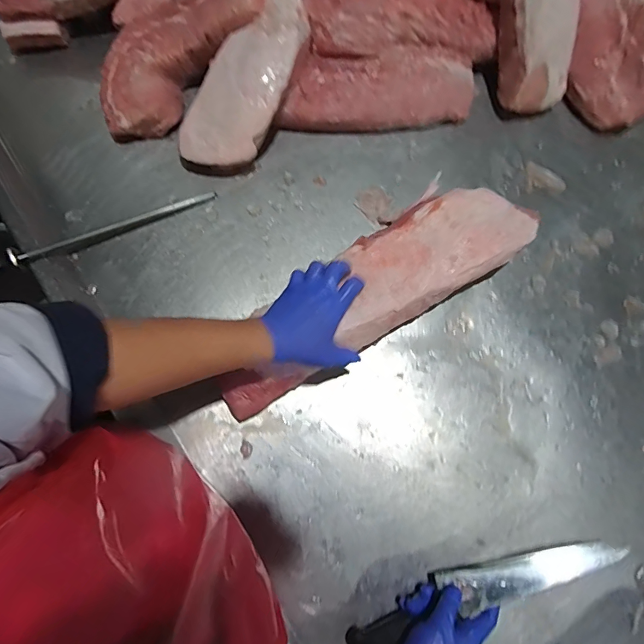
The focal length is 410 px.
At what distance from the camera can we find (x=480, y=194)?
2.020ft

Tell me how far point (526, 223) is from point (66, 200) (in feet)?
2.290

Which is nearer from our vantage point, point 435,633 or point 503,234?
point 435,633

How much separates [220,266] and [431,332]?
0.340 meters

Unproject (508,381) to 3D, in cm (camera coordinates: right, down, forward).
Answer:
(27.5, 8.8, 61.2)

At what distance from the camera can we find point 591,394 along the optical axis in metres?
0.605

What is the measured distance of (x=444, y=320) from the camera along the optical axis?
24.87 inches

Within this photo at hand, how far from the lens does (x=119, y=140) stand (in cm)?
68.0

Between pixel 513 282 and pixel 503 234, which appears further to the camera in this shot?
pixel 513 282

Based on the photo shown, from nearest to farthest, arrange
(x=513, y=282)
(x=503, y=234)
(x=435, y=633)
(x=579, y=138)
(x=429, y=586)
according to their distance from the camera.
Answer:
1. (x=435, y=633)
2. (x=429, y=586)
3. (x=503, y=234)
4. (x=513, y=282)
5. (x=579, y=138)

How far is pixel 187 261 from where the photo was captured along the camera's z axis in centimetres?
64.7

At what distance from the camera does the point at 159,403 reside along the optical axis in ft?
2.125

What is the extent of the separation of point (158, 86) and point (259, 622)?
71.7 centimetres

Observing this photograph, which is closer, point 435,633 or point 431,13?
point 435,633

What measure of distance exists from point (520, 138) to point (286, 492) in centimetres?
68.8

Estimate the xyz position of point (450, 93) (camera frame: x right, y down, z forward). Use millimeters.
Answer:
(213, -377, 685)

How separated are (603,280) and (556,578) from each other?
1.418 ft

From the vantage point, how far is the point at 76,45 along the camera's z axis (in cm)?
73.3

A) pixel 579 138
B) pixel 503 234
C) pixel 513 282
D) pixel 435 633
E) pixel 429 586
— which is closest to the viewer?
pixel 435 633

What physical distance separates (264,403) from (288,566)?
213 mm

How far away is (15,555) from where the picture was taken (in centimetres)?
21.1

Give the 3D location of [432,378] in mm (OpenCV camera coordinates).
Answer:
(163, 83, 610)

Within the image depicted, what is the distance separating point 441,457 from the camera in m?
0.583
